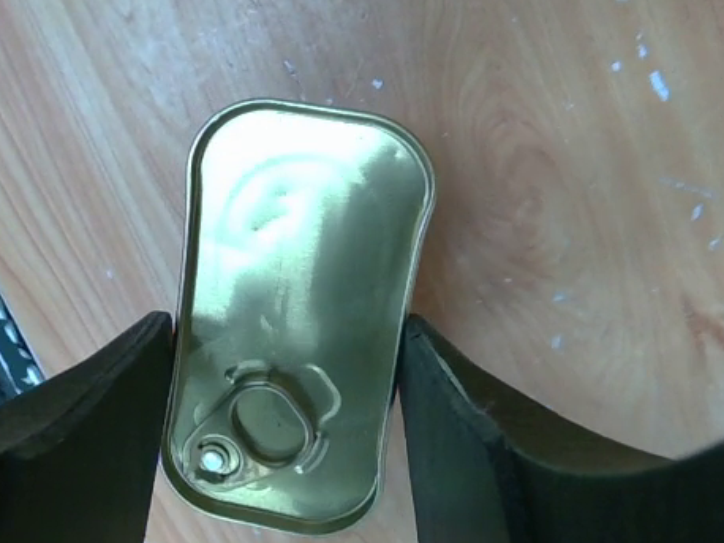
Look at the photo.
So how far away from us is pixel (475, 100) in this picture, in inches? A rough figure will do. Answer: Approximately 7in.
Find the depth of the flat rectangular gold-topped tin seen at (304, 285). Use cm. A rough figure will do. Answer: It's about 13cm away.
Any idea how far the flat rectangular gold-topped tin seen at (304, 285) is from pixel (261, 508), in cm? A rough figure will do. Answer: Approximately 5cm.
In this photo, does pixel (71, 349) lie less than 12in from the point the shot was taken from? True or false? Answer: true
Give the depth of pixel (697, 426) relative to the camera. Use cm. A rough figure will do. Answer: Depth: 20cm.
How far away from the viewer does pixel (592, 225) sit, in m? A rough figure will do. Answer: Estimated at 0.19m.
